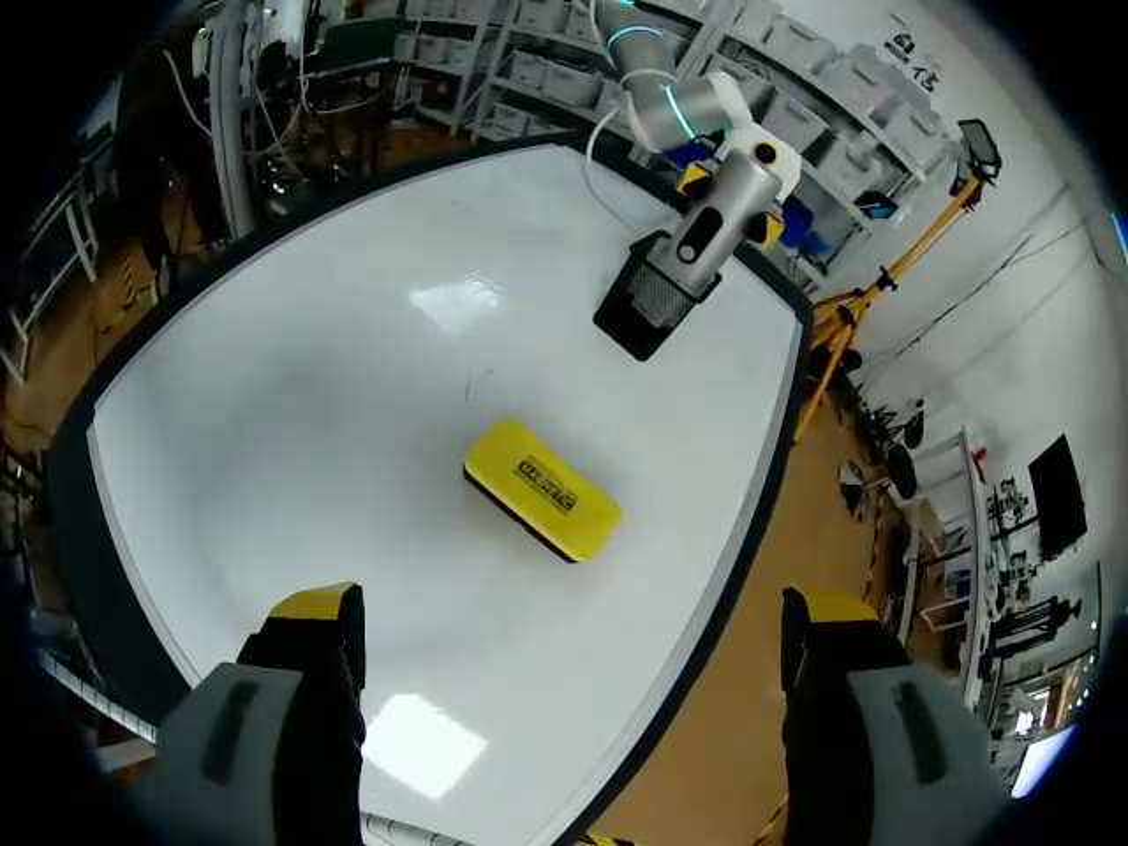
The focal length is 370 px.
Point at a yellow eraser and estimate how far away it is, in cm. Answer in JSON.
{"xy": [515, 467], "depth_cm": 24.5}
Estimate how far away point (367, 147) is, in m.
1.25
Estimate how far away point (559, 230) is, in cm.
42.8
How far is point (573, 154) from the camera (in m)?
0.57
